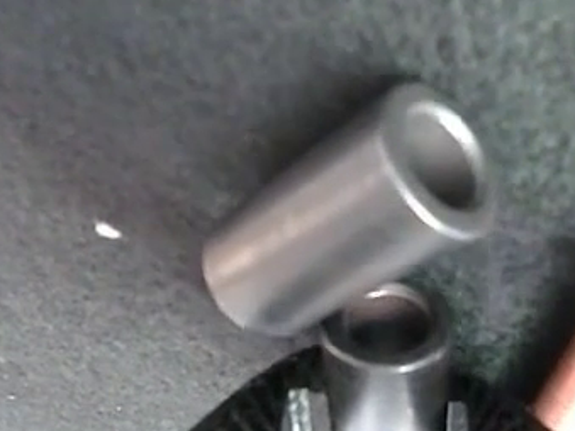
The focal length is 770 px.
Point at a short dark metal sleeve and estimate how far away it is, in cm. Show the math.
Position in the image: (384, 367)
Endpoints: (328, 397), (448, 397)
Span in pixels = 448 - 328 = 120 px
Actual span ≈ 1.8 cm
Depth = focal length · actual span / span in pixels = 770 · 1.8 / 120 = 11.6 cm
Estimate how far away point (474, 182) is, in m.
0.096
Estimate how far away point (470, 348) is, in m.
0.129
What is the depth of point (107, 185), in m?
0.125
